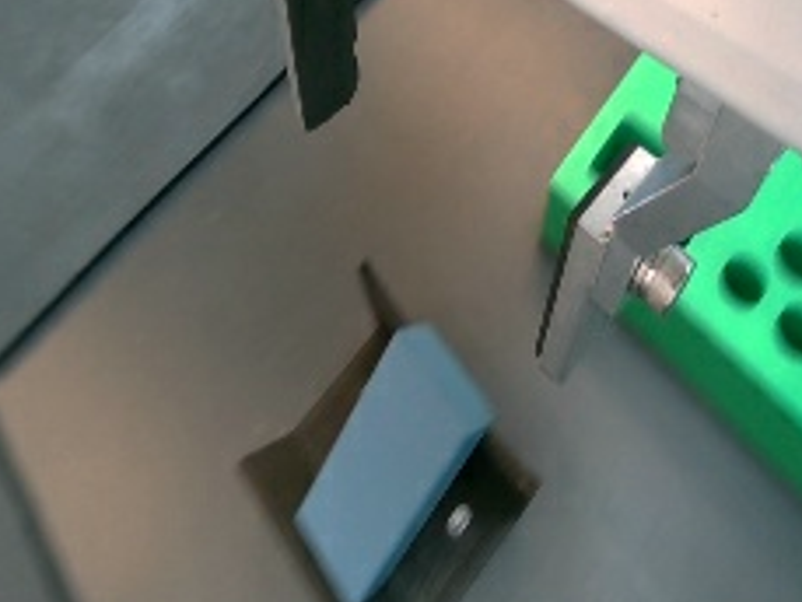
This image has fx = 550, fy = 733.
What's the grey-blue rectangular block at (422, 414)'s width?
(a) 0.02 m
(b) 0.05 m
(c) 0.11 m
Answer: b
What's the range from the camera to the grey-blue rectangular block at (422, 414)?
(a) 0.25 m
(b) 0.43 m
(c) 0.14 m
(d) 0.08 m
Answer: a
